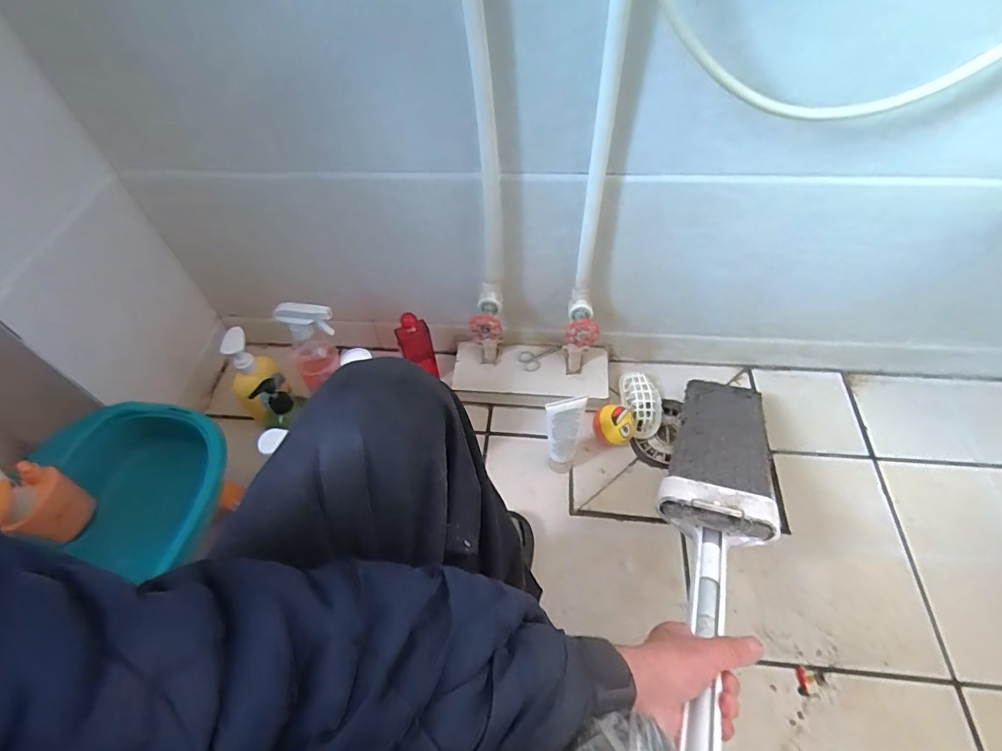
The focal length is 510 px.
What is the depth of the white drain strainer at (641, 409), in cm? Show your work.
Edges: (628, 372), (654, 435)
Physical span ≈ 11.6 cm
Apparent span = √((654 − 628)² + (435 − 372)²) = 68 px
Distance from the camera = focal length × physical span / apparent span = 510 × 11.6 / 68 = 87.0 cm
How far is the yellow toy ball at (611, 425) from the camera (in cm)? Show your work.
Edges: (592, 426), (635, 426)
Physical span ≈ 6.9 cm
Apparent span = 635 − 592 = 43 px
Distance from the camera = focal length × physical span / apparent span = 510 × 6.9 / 43 = 81.8 cm
